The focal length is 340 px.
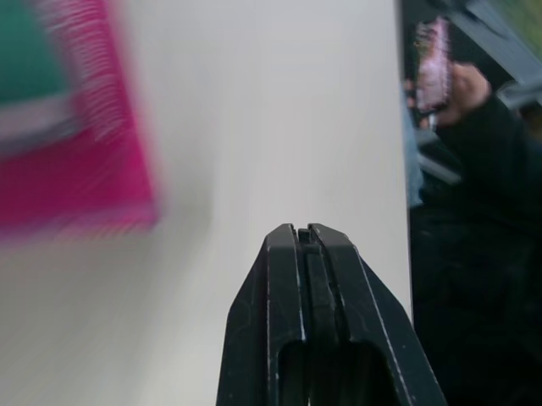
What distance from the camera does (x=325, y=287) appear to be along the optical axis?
0.214ft

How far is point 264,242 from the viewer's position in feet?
0.254

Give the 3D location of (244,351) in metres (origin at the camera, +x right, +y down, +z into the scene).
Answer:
(-0.004, 0.025, 0.056)

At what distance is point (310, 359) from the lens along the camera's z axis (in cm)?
5.9

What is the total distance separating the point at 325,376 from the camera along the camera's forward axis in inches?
2.35

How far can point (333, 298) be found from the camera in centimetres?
6.4

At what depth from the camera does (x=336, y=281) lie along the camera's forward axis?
6.5cm

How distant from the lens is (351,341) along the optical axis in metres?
0.056

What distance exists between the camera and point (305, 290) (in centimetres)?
6.6

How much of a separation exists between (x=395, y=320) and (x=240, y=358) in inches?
1.12

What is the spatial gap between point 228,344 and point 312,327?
0.015 meters

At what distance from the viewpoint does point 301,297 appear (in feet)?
0.209

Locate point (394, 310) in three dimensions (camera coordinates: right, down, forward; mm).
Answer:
(24, 20, 62)

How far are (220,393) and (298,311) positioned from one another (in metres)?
0.018

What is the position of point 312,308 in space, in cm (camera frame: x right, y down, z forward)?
(0.8, 2.0, 6.2)
